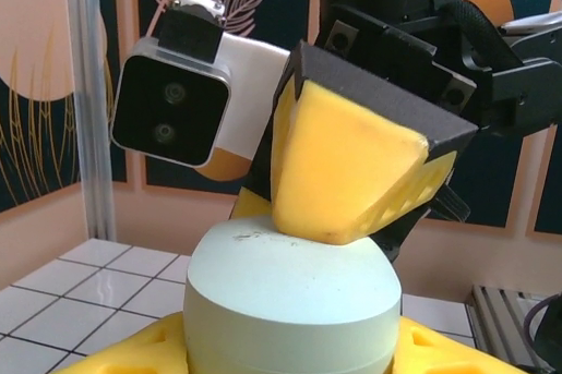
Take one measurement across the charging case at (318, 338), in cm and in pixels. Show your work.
Physical size ~ 3.5 cm
Edges: (183, 310), (393, 354)
Size in pixels = sqrt((393 - 183)**2 + (354 - 310)**2) = 215 px
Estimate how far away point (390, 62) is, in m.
0.151
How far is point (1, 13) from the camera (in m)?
0.628
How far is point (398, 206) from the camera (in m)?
0.108
